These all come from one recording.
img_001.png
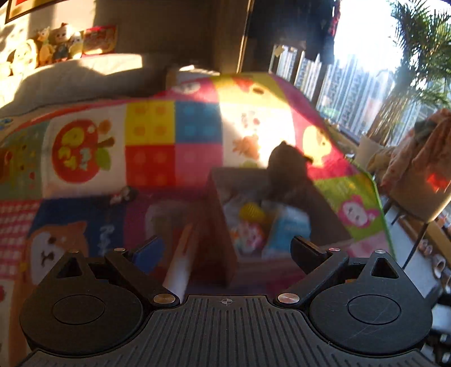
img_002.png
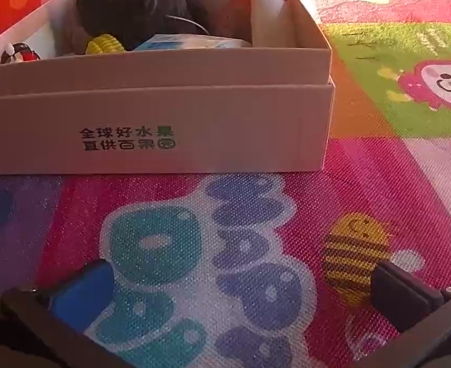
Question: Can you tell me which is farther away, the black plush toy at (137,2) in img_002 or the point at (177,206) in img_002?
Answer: Farther: the black plush toy at (137,2) in img_002

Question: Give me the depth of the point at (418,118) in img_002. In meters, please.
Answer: Close to 0.250 meters.

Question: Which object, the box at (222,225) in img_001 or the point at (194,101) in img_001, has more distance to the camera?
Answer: The point at (194,101) in img_001, it's more distant.

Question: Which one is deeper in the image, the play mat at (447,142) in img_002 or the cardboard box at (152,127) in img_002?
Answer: the play mat

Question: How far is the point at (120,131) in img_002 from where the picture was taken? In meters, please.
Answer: The camera is 0.188 meters from the point at (120,131) in img_002.

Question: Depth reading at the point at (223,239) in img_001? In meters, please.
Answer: The point at (223,239) in img_001 sits about 0.279 meters away.

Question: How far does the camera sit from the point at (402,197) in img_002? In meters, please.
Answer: Depth: 0.190 meters.

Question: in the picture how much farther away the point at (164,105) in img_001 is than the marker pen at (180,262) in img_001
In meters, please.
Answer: Just about 0.135 meters.

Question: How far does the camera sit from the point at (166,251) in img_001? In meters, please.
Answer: I'd say 0.291 meters.

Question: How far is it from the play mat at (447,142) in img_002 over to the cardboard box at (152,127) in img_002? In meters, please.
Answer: roughly 0.185 meters

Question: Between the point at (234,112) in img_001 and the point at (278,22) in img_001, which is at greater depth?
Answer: The point at (278,22) in img_001, it's more distant.

